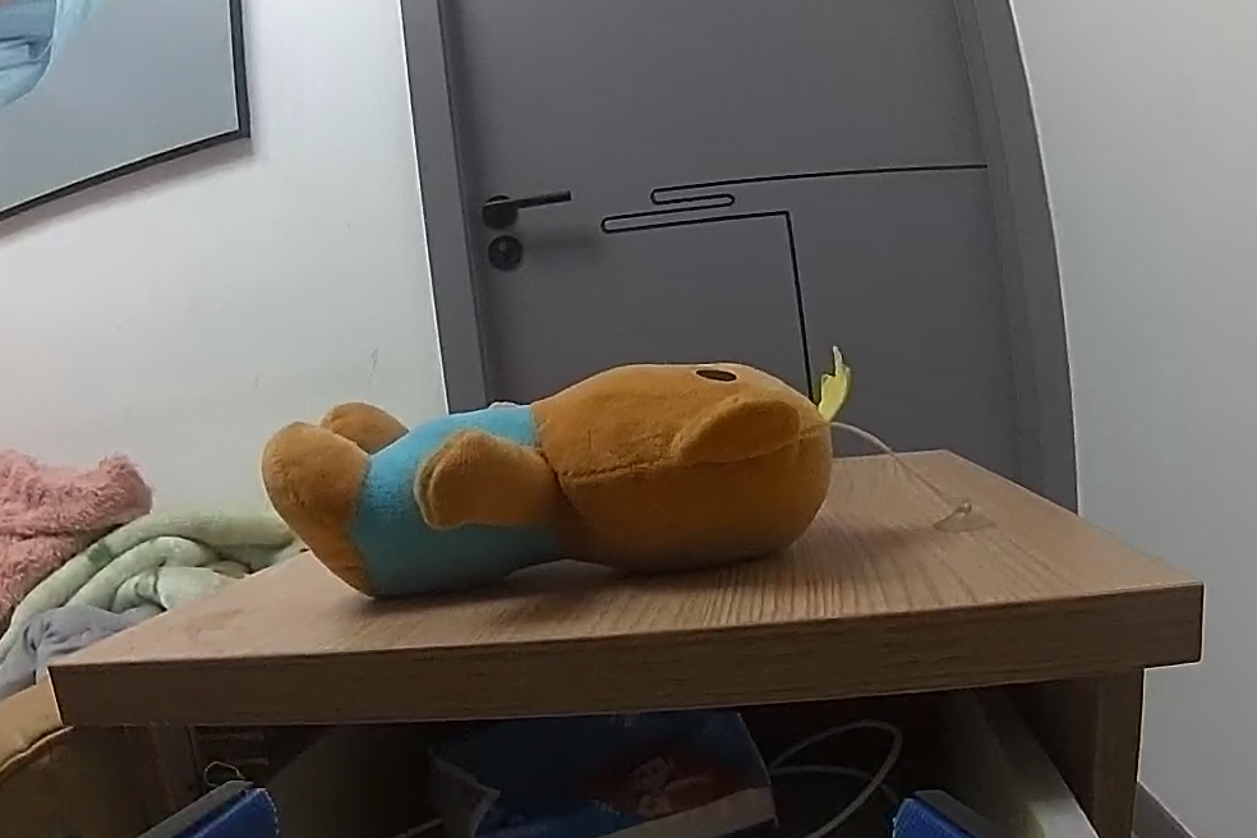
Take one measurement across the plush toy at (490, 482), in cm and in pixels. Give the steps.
True size ~ 19.8 cm
Edge pixels: (274, 503), (829, 450)
Apparent size = sqrt((829 - 274)**2 + (503 - 450)**2) = 558 px
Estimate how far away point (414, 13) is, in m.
1.288
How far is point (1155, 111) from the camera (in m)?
0.853
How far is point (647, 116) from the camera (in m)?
1.355
